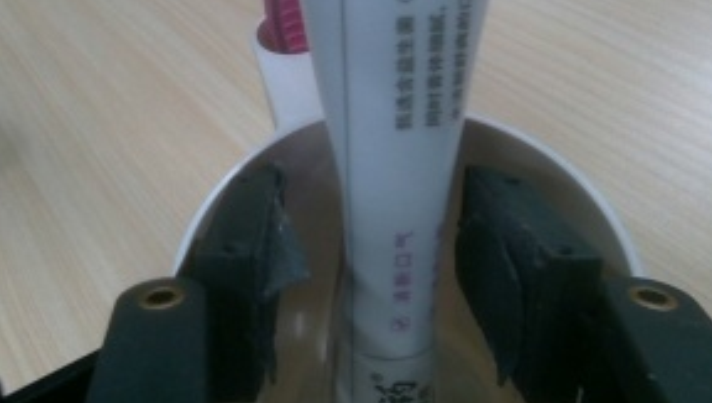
The surface at (611,389) is less than 4cm from camera, true? Reply YES or NO. NO.
How far off is the surface at (3,176) from whoever took this picture, in cm? About 23.9cm.
the depth at the surface at (11,307), in cm? About 20.0cm.
What's the depth of the surface at (367,25) in this frame, in cm? About 6.0cm.
